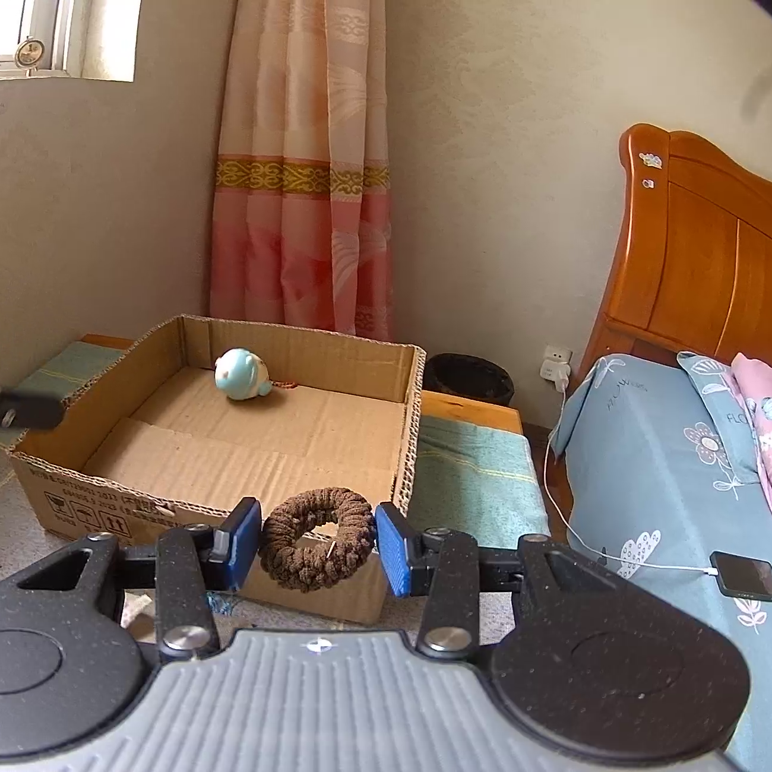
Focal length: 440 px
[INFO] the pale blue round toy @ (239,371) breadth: 5.0 centimetres.
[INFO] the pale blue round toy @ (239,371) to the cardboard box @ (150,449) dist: 10.9 centimetres.
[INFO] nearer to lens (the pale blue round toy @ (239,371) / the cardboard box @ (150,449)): The cardboard box.
